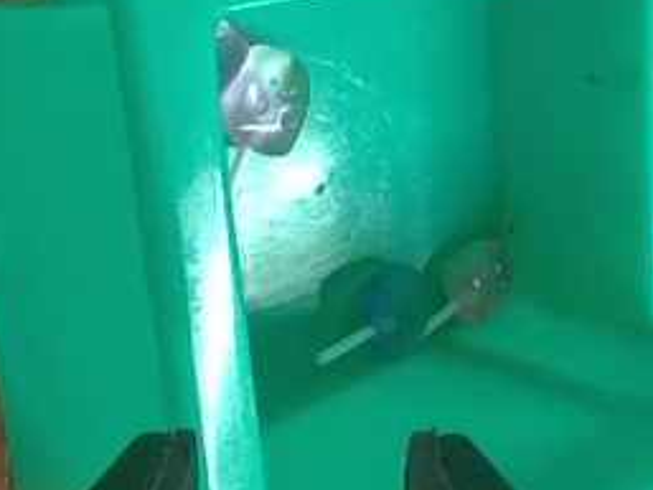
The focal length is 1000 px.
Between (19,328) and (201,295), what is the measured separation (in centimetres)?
6.4

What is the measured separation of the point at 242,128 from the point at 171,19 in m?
0.096

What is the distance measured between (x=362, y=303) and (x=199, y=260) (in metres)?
0.131

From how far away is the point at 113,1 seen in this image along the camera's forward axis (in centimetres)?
10.1

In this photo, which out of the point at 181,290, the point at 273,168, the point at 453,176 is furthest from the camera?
the point at 453,176

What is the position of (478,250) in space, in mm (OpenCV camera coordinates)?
(39, 1, 259)

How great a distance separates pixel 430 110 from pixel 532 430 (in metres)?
0.080

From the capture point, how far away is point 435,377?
240 mm

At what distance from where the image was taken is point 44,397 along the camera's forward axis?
162mm

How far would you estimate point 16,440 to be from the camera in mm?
179

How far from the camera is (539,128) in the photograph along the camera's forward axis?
254 mm

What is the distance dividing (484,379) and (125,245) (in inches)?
5.24

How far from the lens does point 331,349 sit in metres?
0.232

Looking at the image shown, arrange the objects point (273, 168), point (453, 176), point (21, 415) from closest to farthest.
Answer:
point (21, 415) → point (273, 168) → point (453, 176)

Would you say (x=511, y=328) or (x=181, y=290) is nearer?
(x=181, y=290)

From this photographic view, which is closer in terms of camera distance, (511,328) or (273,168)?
(273,168)

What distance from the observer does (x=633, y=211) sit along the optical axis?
0.245 meters

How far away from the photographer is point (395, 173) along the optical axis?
0.241 meters

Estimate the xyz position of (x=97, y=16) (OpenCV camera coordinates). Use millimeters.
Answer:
(-28, -28, 121)

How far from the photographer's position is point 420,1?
23.6 centimetres

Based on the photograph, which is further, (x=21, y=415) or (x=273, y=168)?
(x=273, y=168)

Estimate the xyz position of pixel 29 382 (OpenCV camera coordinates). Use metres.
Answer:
(-0.049, 0.022, 0.166)

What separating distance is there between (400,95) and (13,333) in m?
0.112
